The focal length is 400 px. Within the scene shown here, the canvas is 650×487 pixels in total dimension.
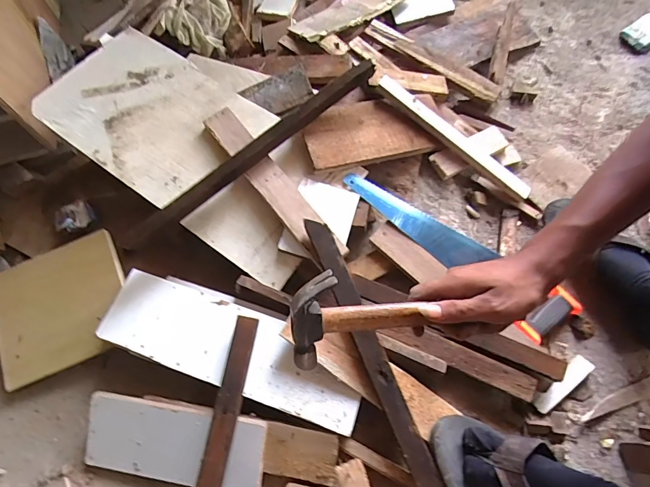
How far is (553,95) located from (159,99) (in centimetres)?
81.0

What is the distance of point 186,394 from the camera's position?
1.900 ft

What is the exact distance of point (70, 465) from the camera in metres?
0.58

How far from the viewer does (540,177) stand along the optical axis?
2.595 feet

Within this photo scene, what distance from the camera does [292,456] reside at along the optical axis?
55.4 centimetres

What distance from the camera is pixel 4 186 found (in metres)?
0.76

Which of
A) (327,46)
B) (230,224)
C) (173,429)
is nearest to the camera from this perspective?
(173,429)

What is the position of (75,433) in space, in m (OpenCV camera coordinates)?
(-0.388, 0.295, 0.603)

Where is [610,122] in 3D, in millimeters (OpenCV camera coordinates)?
(584, -248, 845)

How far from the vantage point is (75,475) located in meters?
0.58

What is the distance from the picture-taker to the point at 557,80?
0.90 m

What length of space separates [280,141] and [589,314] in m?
0.58

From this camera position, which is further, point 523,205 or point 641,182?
point 523,205

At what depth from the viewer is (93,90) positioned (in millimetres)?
705

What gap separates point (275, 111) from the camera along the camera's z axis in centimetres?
73.8

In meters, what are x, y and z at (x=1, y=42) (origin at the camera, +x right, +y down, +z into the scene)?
(-0.603, -0.375, 0.717)

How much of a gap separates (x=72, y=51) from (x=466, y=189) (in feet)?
3.04

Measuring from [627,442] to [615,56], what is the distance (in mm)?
808

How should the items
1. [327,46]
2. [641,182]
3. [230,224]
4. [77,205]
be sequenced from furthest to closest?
1. [327,46]
2. [77,205]
3. [230,224]
4. [641,182]

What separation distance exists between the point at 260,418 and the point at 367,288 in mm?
250

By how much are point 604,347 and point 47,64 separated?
120.0 centimetres

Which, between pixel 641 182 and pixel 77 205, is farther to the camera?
pixel 77 205

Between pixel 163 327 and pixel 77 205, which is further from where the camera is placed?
pixel 77 205
